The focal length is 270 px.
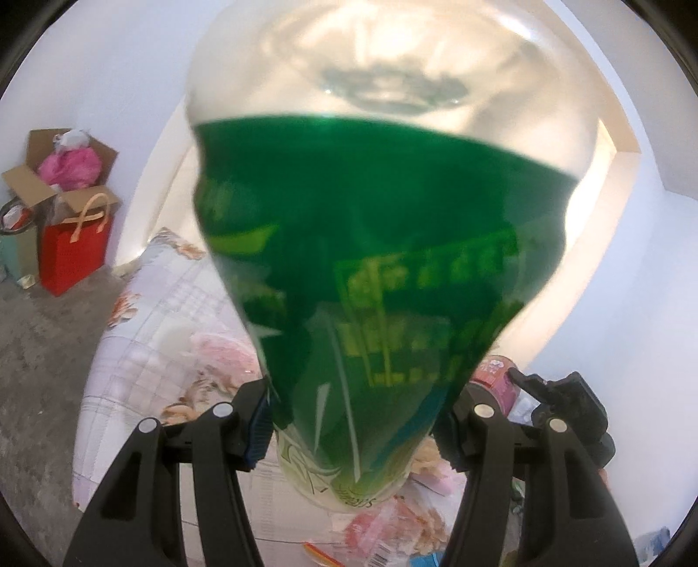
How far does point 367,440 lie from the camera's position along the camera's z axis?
7.7 cm

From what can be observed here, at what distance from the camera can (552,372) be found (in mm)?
1275

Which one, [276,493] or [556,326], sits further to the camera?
[556,326]

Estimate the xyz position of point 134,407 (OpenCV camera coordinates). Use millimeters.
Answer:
(-198, 105, 169)

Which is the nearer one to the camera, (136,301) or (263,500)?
(263,500)

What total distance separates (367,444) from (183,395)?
0.773 feet

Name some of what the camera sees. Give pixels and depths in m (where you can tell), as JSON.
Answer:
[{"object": "clear plastic bottle", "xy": [375, 244]}, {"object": "open cardboard box", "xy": [30, 186]}, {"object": "red gift bag", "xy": [71, 257]}, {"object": "floral quilt", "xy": [144, 345], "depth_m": 0.231}]

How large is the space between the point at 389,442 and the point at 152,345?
28.9cm

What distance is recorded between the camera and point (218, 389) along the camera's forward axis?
0.263m

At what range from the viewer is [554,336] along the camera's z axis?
1194 mm

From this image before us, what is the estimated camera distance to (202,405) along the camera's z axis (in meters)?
0.229

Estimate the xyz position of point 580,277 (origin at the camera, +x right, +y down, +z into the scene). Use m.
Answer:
(1.384, -0.094, 1.167)

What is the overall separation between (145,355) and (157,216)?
1.153 m

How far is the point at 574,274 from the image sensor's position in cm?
120.4

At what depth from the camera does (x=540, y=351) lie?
123.2 cm

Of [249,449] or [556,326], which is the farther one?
[556,326]

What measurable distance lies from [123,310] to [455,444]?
0.375 metres

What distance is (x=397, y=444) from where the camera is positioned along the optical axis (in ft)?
0.260
